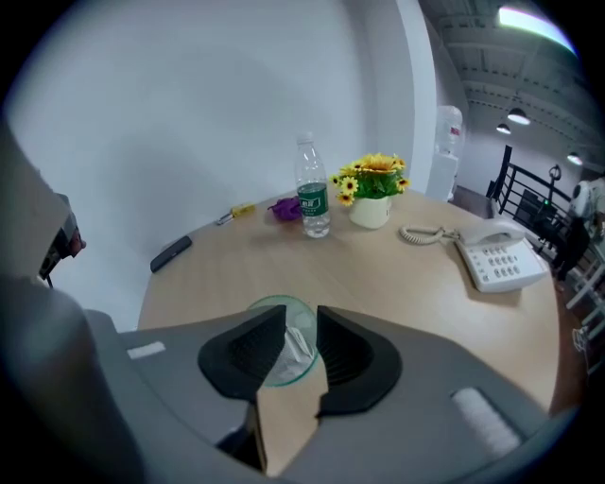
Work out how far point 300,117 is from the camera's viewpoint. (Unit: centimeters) 51.5 cm.
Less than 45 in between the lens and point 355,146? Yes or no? Yes.
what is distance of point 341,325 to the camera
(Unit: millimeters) 75 mm.
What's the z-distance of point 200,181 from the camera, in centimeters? 45.3 cm.
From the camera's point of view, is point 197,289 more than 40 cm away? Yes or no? No.
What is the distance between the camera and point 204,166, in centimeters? 43.6 cm.
